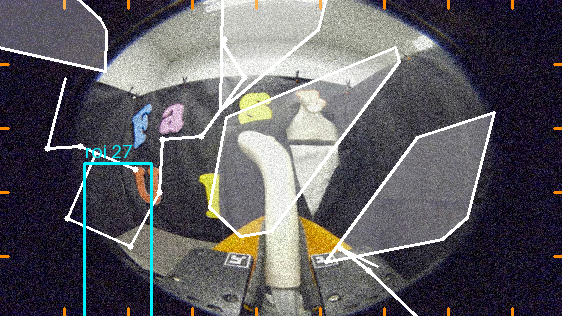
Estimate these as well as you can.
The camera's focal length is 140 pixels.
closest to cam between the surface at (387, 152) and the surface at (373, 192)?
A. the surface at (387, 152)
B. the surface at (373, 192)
B
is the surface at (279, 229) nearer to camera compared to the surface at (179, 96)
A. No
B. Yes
B
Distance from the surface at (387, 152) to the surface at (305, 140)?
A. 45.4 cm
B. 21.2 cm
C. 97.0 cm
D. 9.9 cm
A
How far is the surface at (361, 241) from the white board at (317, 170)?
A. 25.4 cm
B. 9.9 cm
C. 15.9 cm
A
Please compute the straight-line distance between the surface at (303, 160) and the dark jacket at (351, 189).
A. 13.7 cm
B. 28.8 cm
A
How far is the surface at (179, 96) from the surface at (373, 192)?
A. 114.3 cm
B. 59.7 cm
A
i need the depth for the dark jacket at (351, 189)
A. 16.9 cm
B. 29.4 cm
B
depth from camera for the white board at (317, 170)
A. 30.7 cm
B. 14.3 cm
A
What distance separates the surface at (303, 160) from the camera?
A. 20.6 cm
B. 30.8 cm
B
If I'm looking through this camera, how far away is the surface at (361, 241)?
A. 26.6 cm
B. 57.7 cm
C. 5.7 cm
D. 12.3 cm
A
